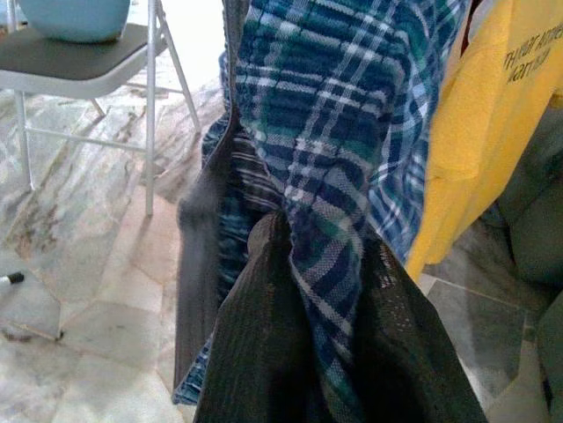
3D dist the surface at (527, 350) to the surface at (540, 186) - 15.6 in
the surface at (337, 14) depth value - 2.9 in
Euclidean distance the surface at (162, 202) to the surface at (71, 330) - 16.5 in
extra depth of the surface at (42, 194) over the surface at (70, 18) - 9.8 in
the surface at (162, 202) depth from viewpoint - 43.1 in
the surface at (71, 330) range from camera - 32.9 in
